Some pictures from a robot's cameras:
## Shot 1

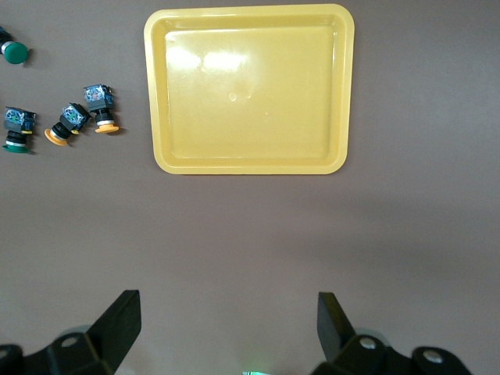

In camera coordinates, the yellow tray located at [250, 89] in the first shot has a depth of 52.3 cm.
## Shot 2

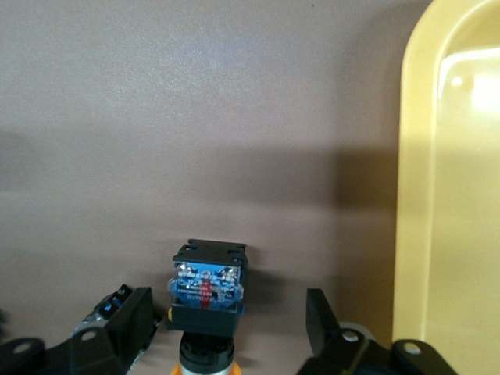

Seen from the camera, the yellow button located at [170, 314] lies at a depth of 14.8 cm.
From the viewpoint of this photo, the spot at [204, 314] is 14.0 cm away.
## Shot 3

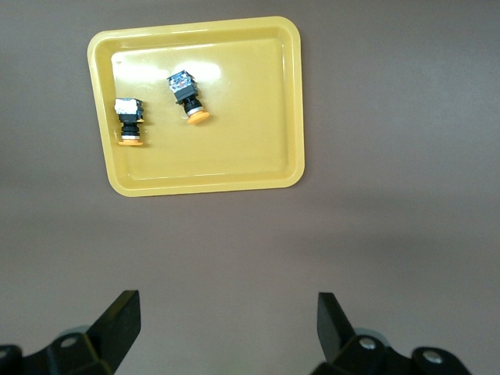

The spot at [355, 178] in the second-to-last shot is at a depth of 15.5 cm.
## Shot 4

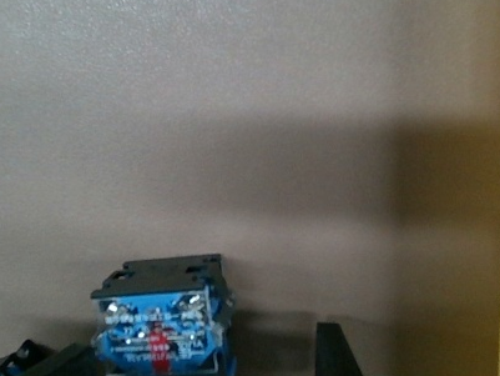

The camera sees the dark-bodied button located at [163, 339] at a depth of 13.4 cm.
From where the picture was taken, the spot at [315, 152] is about 14.8 cm away.
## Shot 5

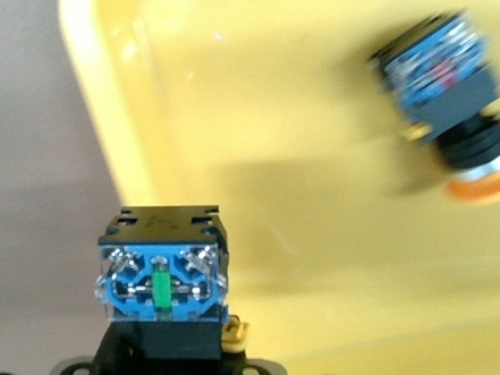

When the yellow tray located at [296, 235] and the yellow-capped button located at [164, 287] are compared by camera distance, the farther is the yellow tray.
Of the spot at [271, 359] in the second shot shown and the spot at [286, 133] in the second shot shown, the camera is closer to the spot at [286, 133] in the second shot shown.
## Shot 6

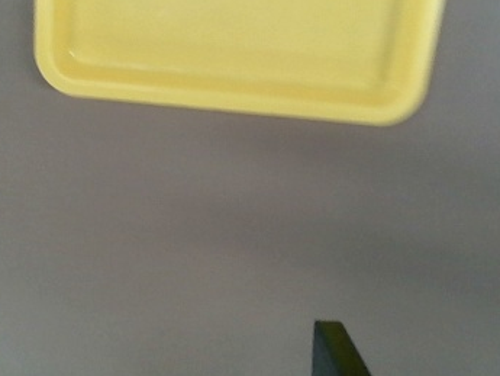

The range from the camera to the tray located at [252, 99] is 48.7 cm.
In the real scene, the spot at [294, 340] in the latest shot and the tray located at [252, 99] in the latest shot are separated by 26.4 cm, point to point.
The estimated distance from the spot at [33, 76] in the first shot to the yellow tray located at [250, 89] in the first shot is 39.5 cm.
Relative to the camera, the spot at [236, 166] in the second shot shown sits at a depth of 16.1 cm.
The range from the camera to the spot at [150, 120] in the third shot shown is 52.2 cm.
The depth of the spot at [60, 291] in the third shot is 59.6 cm.
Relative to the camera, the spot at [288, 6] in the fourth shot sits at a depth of 14.0 cm.
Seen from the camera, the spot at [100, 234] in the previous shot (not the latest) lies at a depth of 23.3 cm.
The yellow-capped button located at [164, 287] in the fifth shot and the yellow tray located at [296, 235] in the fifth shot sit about 12.7 cm from each other.
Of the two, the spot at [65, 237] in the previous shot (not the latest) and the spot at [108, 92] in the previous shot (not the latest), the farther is the spot at [65, 237] in the previous shot (not the latest).
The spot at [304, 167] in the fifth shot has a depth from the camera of 22.5 cm.
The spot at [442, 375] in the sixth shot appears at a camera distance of 62.9 cm.
